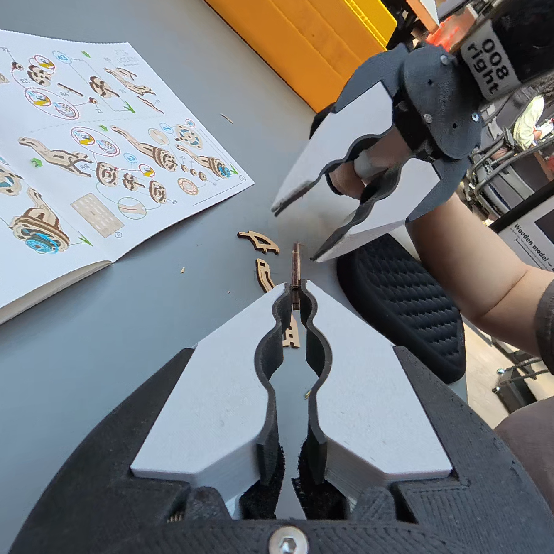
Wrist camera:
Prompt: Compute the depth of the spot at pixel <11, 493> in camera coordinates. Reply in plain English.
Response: I'd say 11.8 cm.

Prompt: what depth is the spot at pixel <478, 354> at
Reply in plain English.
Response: I'd estimate 210.3 cm.

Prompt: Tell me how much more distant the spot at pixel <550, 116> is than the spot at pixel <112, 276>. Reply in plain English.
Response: It's 432.8 cm farther away.

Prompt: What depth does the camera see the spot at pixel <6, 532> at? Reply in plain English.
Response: 11.2 cm or so.

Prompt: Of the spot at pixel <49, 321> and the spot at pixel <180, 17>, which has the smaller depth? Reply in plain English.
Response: The spot at pixel <49, 321>.

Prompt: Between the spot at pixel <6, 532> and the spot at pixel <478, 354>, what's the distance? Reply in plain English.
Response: My estimate is 250.2 cm.

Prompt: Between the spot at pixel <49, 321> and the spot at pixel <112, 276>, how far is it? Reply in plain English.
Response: Estimated: 3.8 cm.

